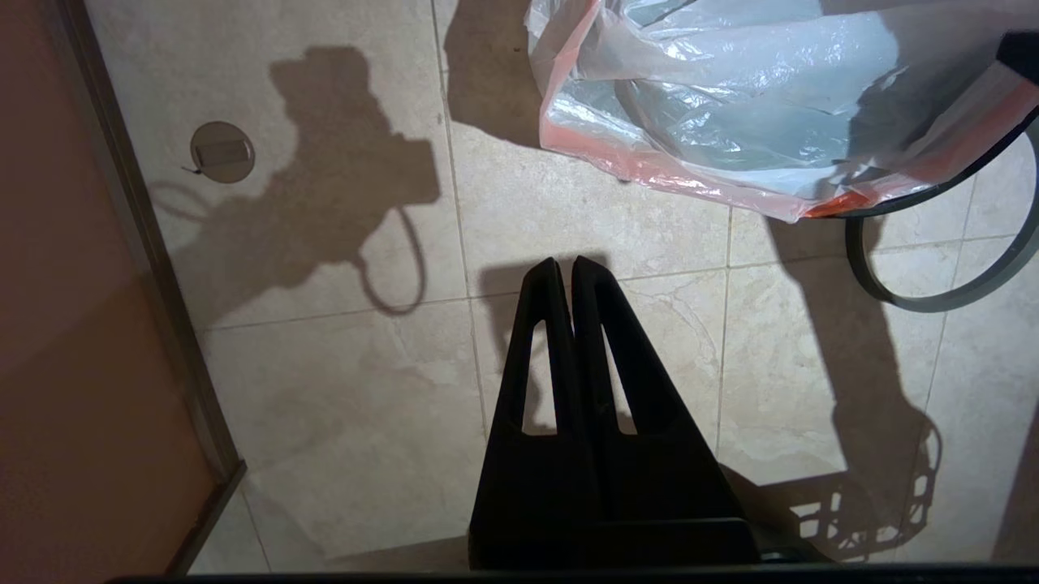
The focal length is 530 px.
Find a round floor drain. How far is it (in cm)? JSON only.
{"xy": [221, 152], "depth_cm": 52.0}
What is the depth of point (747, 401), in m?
0.686
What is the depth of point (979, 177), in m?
0.611
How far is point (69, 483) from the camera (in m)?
0.403
